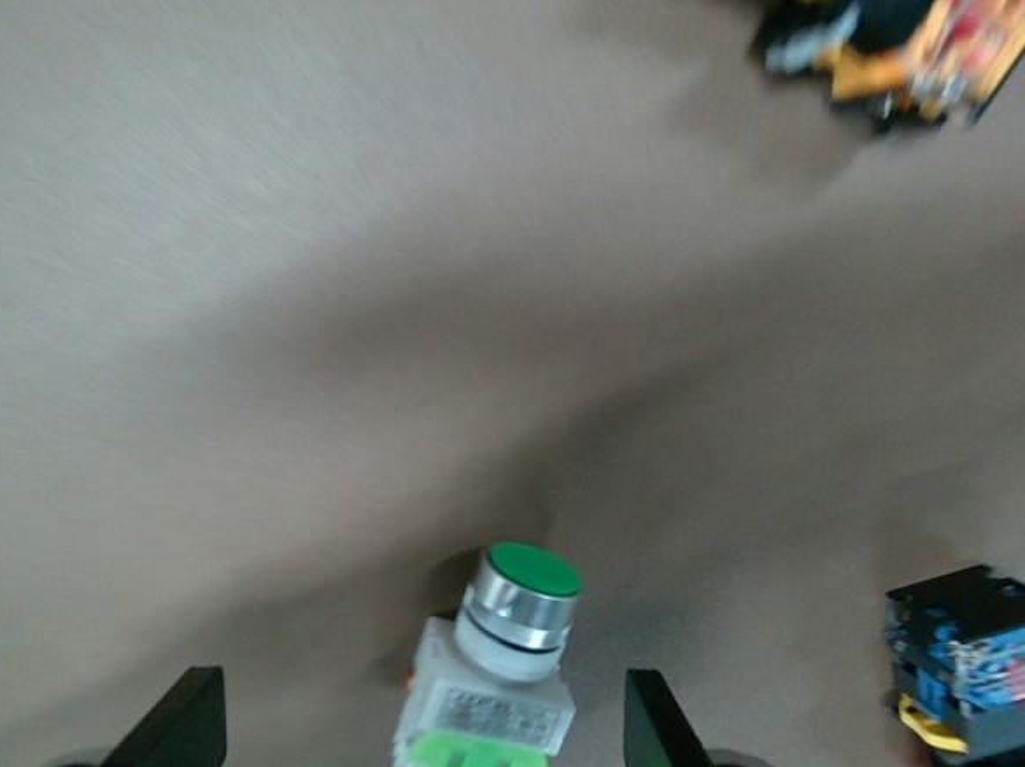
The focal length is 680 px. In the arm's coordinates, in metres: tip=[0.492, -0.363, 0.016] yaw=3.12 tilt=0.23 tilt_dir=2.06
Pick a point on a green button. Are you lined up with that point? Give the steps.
Green button: at (496, 692)
Where the gripper would land: (427, 684)
Error right in the image ≈ 0.016 m
Error up in the image ≈ -0.001 m
Image right, in the arm's axes = (cos(yaw), sin(yaw)) = (cos(3.12), sin(3.12)) = (-1.000, 0.022)
Image up, in the arm's axes = (-sin(yaw), cos(yaw)) = (-0.022, -1.000)
Move = error right × image right + error up × image up = 0.016 × (-1.000, 0.022) + (-0.001) × (-0.022, -1.000) = (-0.016, 0.001) m
New position = tip + move = (0.492, -0.363) + (-0.016, 0.001) = (0.476, -0.362) m
Length of the move = √((-0.016)² + 0.001²) = 0.016 m
Lined up (within 0.02 m)? 0.016 < 0.02, so yes
